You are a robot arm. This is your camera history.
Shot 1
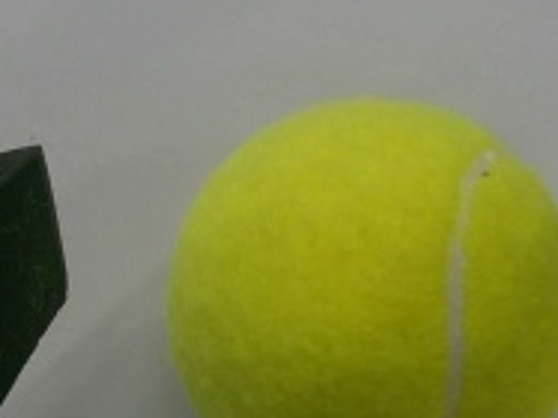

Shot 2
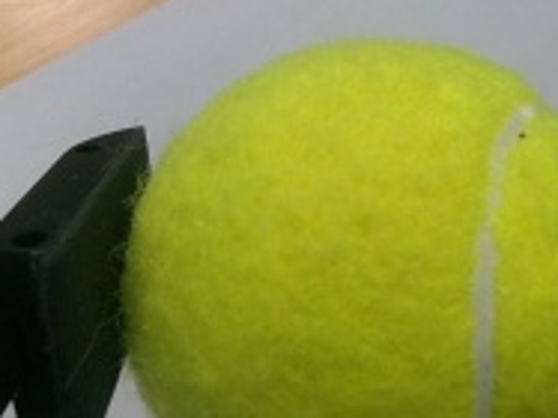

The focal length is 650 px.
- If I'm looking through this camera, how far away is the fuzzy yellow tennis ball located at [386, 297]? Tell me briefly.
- 52 millimetres.
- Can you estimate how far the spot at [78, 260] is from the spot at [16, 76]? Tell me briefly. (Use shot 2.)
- 294 millimetres
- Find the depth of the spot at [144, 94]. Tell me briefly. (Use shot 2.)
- Somewhere near 305 millimetres.
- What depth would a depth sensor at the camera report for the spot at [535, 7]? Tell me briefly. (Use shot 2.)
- 324 millimetres or so.
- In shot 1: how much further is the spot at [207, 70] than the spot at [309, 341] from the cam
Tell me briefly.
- Just about 74 millimetres.
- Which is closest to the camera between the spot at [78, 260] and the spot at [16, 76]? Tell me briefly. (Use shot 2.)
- The spot at [78, 260], I think.
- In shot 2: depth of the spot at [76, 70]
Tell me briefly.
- 313 millimetres or so.
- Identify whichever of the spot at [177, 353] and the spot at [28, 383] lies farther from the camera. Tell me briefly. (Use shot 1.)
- Farther: the spot at [28, 383]
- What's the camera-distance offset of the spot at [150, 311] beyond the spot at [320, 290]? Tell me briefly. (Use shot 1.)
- The spot at [150, 311] sits 60 millimetres further back.
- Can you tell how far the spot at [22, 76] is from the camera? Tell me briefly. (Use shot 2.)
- Roughly 343 millimetres from the viewpoint.
